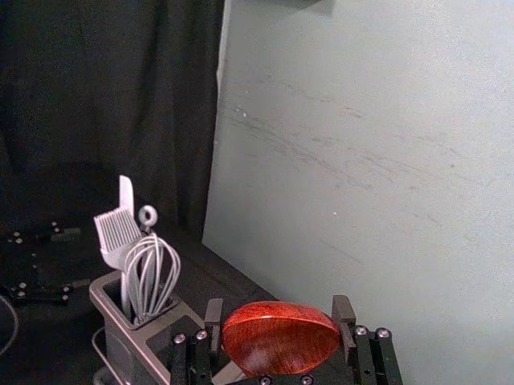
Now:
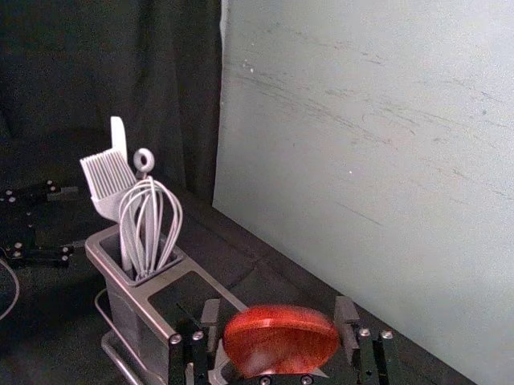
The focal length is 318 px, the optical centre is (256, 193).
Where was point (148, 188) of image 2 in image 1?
[153, 245]
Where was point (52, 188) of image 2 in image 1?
[56, 230]
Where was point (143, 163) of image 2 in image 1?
[147, 218]
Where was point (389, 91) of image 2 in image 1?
[369, 142]
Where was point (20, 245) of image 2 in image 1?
[25, 285]
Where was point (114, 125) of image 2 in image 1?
[123, 185]
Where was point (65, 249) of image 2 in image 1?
[66, 289]
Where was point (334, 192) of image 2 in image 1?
[319, 231]
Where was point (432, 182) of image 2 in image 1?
[409, 226]
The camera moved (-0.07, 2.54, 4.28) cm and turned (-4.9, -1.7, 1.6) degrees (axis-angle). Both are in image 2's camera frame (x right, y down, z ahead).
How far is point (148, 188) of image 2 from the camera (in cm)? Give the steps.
In image 1: (153, 245)
Lens distortion: small
With the camera's turn undone = (153, 245) rotated by (4.9, 1.7, -1.6) degrees = (165, 220)
Disparity in y = 220 - 188 = 32 px
Pixels from centre = 220 - 193 = 27 px
Depth = (focal length * move down - pixels from centre * move ahead) / disparity = (318 * 2.54 - 27 * 4.28) / 32 = (807.72 - 115.56) / 32 = 692.16 / 32 = 21.6 cm
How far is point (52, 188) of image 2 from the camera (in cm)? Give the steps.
In image 1: (56, 230)
Lens distortion: small
With the camera's turn undone = (56, 230) rotated by (4.9, 1.7, -1.6) degrees = (71, 208)
Disparity in y = 208 - 188 = 20 px
Pixels from centre = 208 - 193 = 15 px
Depth = (focal length * move down - pixels from centre * move ahead) / disparity = (318 * 2.54 - 15 * 4.28) / 20 = (807.72 - 64.2) / 20 = 743.52 / 20 = 37.2 cm
